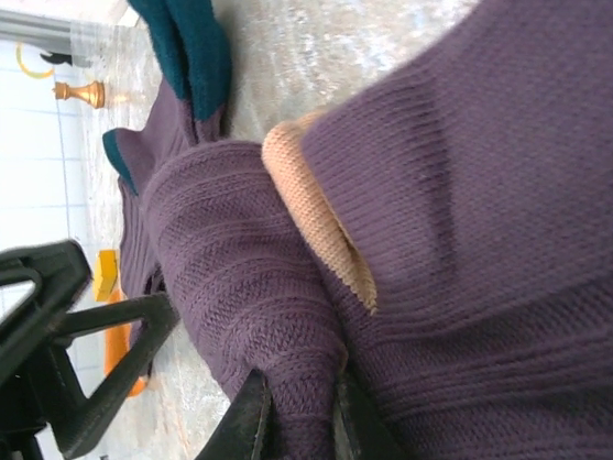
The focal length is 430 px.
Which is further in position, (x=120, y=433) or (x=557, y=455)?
(x=120, y=433)

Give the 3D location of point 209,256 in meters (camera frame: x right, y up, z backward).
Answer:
(-0.022, -0.006, -0.096)

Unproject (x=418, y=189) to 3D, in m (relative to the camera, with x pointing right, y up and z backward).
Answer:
(0.020, 0.007, -0.076)

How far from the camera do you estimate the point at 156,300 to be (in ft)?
0.642

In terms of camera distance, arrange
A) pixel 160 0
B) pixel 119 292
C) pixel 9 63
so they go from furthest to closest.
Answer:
1. pixel 9 63
2. pixel 119 292
3. pixel 160 0

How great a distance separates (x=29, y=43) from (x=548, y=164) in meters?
0.913

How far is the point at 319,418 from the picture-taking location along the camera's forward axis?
78 millimetres

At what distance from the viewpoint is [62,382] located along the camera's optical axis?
18.8 centimetres

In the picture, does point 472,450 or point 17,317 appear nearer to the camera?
point 472,450

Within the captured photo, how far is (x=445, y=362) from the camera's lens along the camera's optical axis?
0.260 ft

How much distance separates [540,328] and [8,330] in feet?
0.429

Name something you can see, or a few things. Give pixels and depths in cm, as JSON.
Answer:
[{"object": "purple sock", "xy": [255, 297], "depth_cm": 9.0}]

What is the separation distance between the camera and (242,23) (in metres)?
0.162

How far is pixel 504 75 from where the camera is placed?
0.216 ft

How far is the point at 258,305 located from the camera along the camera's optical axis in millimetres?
89

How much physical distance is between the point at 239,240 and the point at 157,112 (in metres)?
0.166

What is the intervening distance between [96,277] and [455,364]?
0.467 meters

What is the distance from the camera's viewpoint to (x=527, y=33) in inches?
2.51
